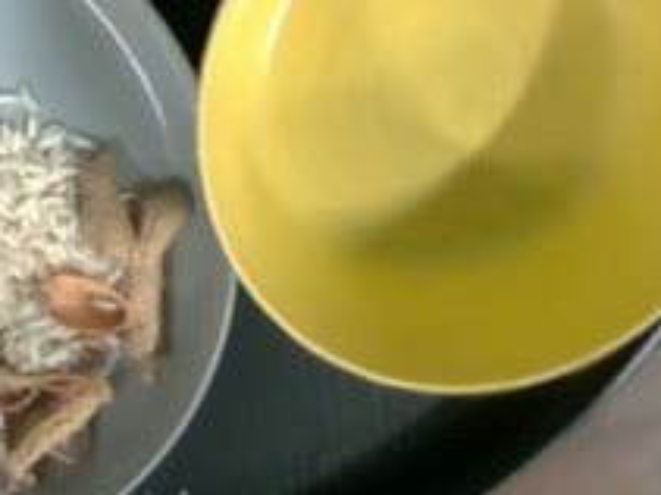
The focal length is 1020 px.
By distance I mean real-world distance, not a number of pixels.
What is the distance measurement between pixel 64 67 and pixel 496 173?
108 millimetres

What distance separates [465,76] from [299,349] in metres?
0.082

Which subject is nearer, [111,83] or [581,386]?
[111,83]

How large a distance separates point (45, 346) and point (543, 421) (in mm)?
130

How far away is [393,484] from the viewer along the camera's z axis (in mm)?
285

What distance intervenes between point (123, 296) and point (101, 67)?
5.6 cm

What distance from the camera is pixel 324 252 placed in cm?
25.0

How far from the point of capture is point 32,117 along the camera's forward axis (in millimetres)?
237

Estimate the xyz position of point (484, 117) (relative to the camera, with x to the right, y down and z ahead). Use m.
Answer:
(0.037, -0.031, 0.255)

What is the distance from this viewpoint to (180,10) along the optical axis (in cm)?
23.8

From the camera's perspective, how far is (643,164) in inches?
9.59

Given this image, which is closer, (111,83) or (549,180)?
(111,83)

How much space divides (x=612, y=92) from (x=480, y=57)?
0.032m

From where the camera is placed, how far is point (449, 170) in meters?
0.258

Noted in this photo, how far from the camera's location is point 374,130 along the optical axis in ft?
0.827

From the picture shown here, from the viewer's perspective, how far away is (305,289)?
23.2 centimetres

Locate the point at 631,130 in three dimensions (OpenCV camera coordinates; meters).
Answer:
(0.071, -0.027, 0.247)

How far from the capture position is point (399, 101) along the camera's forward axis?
0.251 metres

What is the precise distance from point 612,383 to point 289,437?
87 mm

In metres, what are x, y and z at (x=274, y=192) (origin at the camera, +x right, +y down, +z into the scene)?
(-0.014, -0.013, 0.240)
